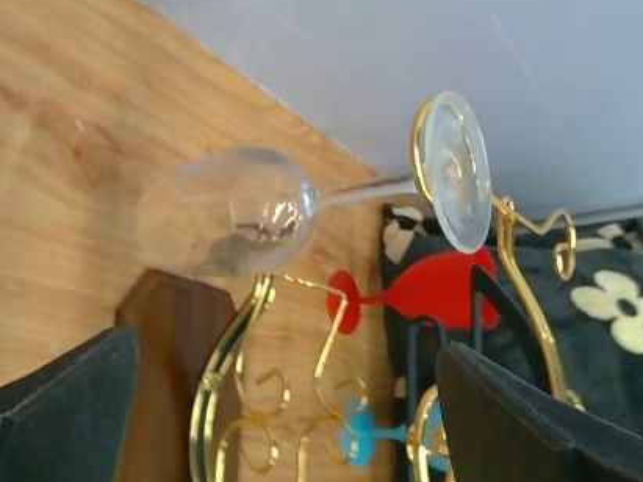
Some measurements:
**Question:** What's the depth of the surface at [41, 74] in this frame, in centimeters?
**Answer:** 41.4 cm.

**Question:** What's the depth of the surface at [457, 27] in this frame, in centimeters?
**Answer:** 54.3 cm.

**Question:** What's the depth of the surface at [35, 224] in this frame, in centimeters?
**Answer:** 39.2 cm.

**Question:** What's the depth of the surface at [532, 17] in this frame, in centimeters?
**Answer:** 53.3 cm.

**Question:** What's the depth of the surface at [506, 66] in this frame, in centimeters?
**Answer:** 59.8 cm.

